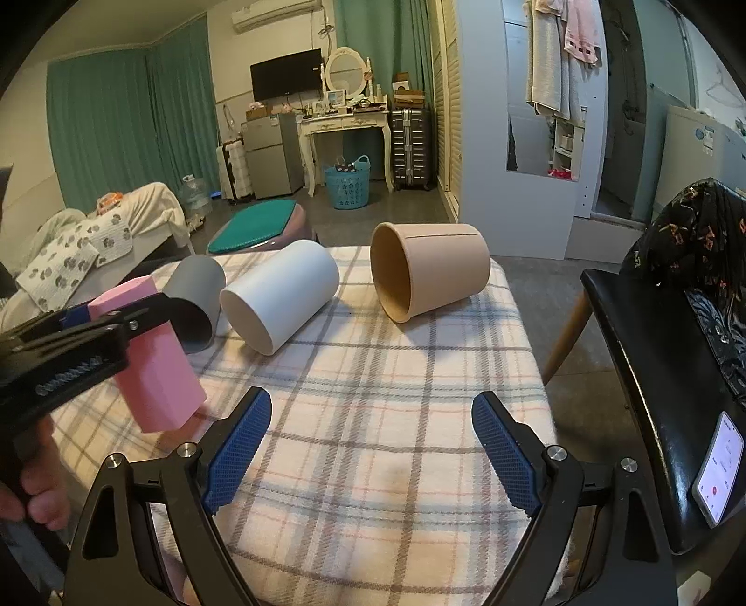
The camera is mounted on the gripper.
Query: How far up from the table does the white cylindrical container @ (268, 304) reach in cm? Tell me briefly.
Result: Its top is 6.8cm up.
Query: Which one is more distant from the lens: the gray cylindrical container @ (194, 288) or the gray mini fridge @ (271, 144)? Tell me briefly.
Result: Farther: the gray mini fridge
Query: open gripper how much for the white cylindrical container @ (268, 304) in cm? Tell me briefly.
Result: About 6.5cm, judging by the image.
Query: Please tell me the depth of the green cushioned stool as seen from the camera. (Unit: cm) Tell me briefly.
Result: Estimated at 62.7cm.
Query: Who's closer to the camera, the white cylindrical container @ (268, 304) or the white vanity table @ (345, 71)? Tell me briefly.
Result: The white cylindrical container, it seems.
